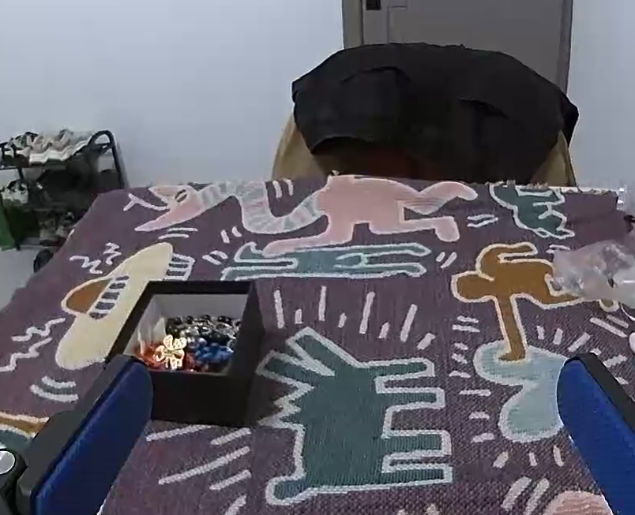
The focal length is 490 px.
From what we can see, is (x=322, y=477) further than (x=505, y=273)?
No

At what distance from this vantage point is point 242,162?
6.625 feet

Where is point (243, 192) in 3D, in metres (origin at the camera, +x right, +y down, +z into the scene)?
(-0.105, -0.092, 0.681)

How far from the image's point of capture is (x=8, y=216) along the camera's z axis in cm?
202.3

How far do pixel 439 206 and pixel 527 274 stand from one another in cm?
16.8

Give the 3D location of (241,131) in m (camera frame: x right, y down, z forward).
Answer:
(-0.318, -0.514, 1.938)

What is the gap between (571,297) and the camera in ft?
1.475

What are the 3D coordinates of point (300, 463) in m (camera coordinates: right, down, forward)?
(-0.014, 0.148, 0.329)

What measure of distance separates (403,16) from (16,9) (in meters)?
1.702

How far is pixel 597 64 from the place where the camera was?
137.1 cm

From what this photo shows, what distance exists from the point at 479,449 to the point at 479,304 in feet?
0.571

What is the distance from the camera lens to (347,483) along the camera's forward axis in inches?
12.26

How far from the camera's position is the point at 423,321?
1.477 feet

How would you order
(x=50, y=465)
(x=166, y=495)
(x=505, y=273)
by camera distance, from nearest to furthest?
(x=50, y=465) → (x=166, y=495) → (x=505, y=273)

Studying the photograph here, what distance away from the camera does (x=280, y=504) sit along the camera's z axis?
30.0 cm

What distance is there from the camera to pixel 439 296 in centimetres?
47.7

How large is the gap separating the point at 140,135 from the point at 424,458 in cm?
197.4

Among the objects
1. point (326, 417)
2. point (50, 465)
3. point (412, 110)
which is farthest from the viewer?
point (412, 110)

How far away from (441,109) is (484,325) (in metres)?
0.473

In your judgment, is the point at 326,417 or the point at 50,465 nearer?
the point at 50,465

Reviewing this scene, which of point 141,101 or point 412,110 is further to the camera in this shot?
point 141,101

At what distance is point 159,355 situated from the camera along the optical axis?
0.388 metres

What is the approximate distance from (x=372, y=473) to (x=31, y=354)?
355 millimetres
